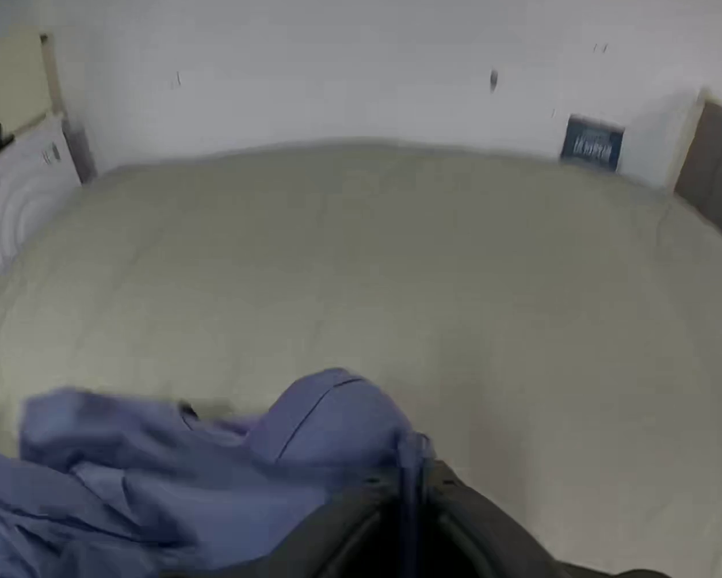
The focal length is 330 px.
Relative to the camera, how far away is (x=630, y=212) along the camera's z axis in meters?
0.581

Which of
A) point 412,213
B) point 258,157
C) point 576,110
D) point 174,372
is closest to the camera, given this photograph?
point 174,372

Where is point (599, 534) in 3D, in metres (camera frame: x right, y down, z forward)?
(0.193, 0.206, 0.169)

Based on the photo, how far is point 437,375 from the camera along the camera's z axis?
1.057 ft

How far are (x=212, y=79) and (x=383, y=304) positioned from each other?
0.956 metres

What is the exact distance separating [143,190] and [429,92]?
945 millimetres

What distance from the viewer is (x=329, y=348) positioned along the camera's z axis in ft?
1.197

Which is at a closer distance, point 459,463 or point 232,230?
point 459,463

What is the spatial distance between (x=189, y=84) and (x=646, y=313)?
1310 mm

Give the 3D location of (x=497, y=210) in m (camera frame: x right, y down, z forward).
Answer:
(0.259, -0.158, 0.587)

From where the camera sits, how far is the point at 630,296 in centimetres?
36.8

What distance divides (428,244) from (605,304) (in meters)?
0.282

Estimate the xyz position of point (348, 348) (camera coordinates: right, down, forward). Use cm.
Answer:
(-1.4, 6.6, 36.2)

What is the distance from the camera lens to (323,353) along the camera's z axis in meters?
0.360

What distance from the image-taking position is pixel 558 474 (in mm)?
220

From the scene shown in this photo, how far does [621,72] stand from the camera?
1.859 feet

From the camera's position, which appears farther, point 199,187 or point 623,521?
point 199,187

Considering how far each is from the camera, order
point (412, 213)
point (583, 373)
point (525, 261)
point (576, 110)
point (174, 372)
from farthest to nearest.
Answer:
point (576, 110), point (412, 213), point (525, 261), point (174, 372), point (583, 373)

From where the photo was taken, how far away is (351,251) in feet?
1.669

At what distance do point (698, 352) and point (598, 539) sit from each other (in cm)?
30.3

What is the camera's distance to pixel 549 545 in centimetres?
17.7

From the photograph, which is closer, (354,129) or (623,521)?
(623,521)

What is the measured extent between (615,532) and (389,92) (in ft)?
3.241
